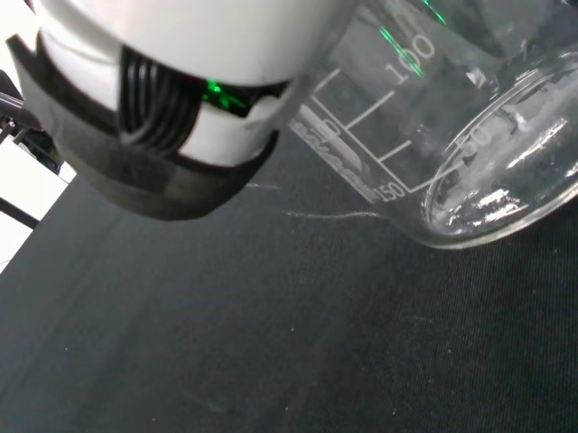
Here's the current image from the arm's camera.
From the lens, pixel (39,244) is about 0.544 m away.
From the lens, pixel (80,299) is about 0.357 m away.
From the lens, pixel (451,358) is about 0.137 m away.
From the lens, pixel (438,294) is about 0.153 m away.
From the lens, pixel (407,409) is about 0.136 m away.
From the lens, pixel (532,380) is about 0.120 m away.
